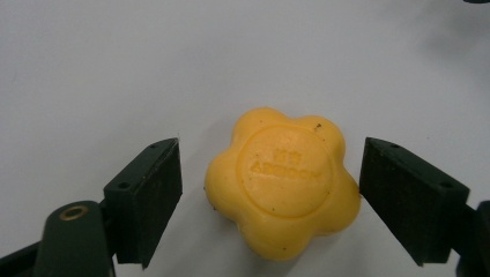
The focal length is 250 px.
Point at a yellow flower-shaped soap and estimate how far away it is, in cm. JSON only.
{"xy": [281, 187], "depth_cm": 9.8}
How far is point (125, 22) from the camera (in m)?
0.177
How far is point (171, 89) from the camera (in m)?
0.155
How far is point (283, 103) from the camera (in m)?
0.151
